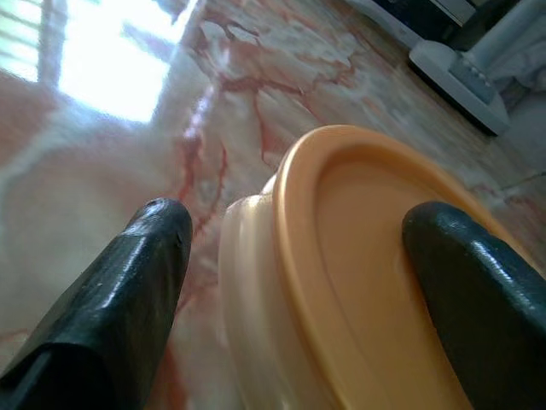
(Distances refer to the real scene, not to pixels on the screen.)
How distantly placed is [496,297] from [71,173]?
13.4cm

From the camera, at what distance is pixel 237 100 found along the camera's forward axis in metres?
0.221

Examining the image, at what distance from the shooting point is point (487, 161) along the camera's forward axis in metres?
0.494

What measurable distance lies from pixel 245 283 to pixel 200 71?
0.584 ft

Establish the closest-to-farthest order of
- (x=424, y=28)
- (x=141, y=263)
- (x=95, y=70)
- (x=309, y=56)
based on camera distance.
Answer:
(x=141, y=263) → (x=95, y=70) → (x=309, y=56) → (x=424, y=28)

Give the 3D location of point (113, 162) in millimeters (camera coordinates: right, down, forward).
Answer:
(-65, -16, 138)

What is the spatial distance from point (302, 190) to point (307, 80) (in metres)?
0.250

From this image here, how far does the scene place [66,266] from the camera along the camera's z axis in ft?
0.322

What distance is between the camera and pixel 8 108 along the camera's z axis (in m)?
0.128

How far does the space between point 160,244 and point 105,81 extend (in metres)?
0.127

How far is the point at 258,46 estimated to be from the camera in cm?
29.8

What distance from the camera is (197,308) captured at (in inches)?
4.54

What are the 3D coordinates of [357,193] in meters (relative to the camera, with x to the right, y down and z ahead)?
(0.027, -0.003, 0.114)

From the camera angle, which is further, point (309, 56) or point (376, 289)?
point (309, 56)

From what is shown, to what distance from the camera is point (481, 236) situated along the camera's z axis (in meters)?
0.080

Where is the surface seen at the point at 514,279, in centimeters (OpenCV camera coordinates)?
(4.5, 1.4, 6.5)

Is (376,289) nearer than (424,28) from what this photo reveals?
Yes

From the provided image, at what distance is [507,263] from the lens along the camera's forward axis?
0.226 feet

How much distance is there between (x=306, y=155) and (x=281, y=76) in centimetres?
20.9

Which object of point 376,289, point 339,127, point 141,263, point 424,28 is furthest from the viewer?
point 424,28

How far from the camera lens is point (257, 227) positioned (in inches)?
3.31

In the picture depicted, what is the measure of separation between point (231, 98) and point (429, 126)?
0.318 metres
